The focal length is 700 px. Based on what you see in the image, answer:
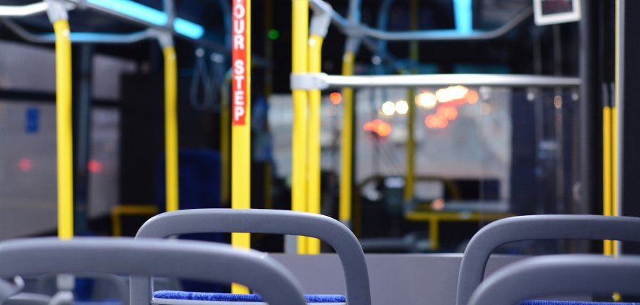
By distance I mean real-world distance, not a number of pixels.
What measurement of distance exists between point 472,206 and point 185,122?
6.57 feet

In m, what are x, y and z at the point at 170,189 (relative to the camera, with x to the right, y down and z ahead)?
(-0.58, 0.14, 2.73)

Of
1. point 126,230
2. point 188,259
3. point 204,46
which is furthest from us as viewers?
point 126,230

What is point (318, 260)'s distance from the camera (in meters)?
1.50

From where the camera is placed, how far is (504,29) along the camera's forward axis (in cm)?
296

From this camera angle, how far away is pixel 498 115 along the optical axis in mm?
3479

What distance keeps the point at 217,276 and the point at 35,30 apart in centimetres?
344

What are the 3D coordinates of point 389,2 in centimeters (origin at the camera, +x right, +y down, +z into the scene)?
(46, -99, 465)

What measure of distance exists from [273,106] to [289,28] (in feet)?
1.79

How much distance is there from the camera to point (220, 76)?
455 cm

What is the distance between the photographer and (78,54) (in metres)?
4.05

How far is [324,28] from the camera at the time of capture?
76.2 inches

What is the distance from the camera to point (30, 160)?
3.80 meters

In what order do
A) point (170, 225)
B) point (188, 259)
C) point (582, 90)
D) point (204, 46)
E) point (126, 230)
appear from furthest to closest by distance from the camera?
point (126, 230), point (204, 46), point (582, 90), point (170, 225), point (188, 259)

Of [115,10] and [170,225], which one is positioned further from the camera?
[115,10]

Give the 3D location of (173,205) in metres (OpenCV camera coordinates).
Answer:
(-0.56, 0.20, 2.71)

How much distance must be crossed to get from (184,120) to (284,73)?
0.75 metres

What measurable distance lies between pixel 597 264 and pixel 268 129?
4.26 metres

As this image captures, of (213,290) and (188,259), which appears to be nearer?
(188,259)

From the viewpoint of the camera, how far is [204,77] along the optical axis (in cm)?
450

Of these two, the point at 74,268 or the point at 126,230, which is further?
the point at 126,230

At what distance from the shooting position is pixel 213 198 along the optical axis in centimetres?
404

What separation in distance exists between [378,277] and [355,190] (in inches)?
138
